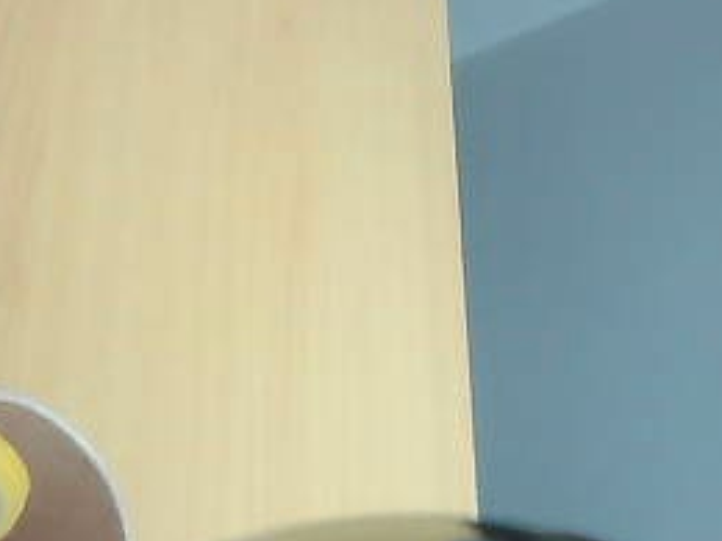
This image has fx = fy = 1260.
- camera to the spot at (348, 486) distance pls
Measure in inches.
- approx. 23.4 inches
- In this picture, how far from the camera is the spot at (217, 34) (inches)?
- approx. 24.7 inches
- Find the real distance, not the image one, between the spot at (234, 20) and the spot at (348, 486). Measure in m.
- approx. 0.235 metres
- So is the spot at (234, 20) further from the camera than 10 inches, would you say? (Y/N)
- Y
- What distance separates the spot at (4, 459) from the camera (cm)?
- approx. 25.4 centimetres
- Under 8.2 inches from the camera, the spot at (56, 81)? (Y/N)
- N
